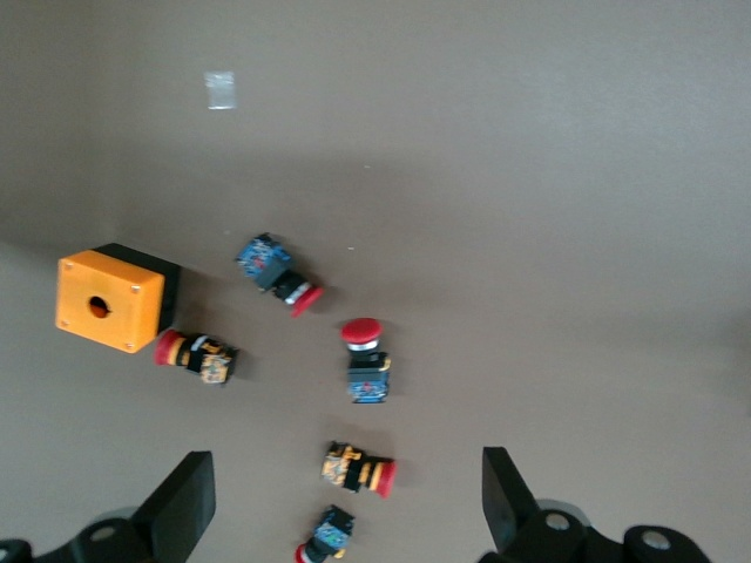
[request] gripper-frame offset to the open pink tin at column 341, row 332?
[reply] This photo doesn't show any open pink tin.
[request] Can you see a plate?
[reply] No.
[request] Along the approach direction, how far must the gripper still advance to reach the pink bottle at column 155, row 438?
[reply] I can't answer that: there isn't a pink bottle in the photo.
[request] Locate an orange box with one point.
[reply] column 106, row 299
